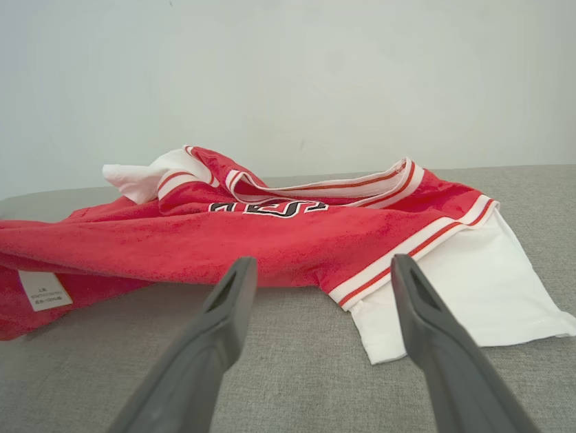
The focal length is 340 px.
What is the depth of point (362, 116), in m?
0.606
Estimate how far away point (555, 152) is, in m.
0.603
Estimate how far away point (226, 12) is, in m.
0.541
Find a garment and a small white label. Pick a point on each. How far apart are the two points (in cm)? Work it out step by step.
Garment: at (199, 216), depth ≈ 25.1 cm
Small white label: at (46, 291), depth ≈ 23.3 cm
Difference in the image plane ≈ 11.7 cm
Depth difference = 25.1 − 23.3 = 1.8 cm
Distance = √(difference in the image plane² + depth difference²) = √(11.7² + 1.8²) = 11.8 cm
